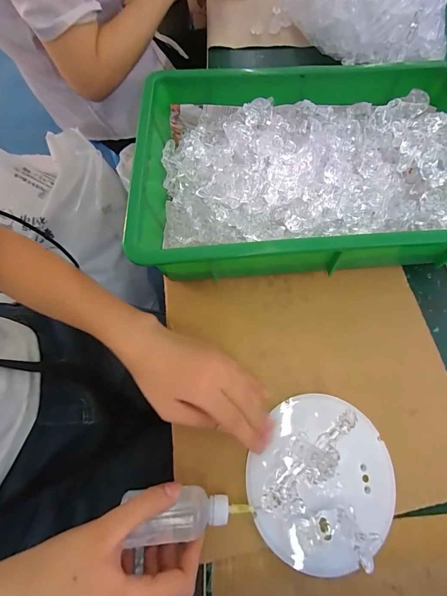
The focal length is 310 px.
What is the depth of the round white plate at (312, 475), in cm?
27.0
